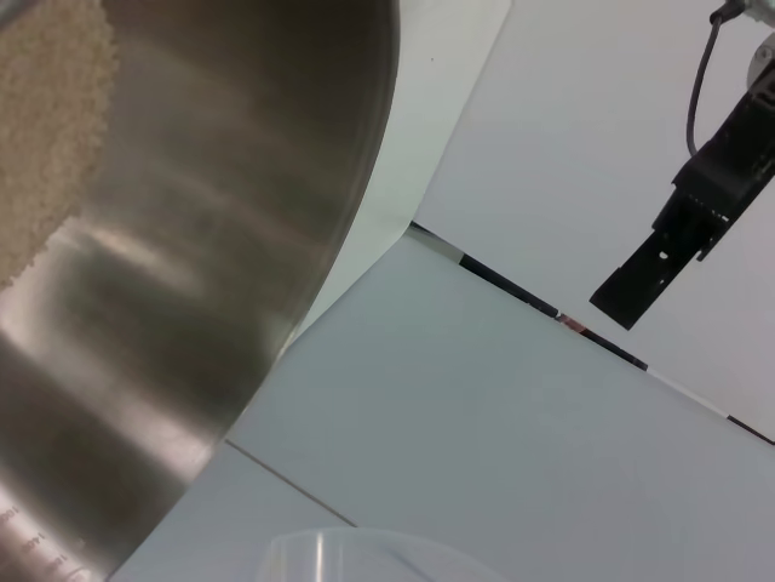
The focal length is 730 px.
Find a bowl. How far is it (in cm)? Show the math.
Location: (205, 243)
Endpoints: (69, 219), (309, 305)
Size in the image = √((309 − 69)² + (305 − 219)²) = 255 px
Actual size ≈ 9.3 cm
Distance = focal length × actual size ÷ size in the image = 730 × 9.3 ÷ 255 = 26.6 cm
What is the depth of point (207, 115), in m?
0.262
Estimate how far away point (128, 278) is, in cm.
28.3
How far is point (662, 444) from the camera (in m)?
0.774
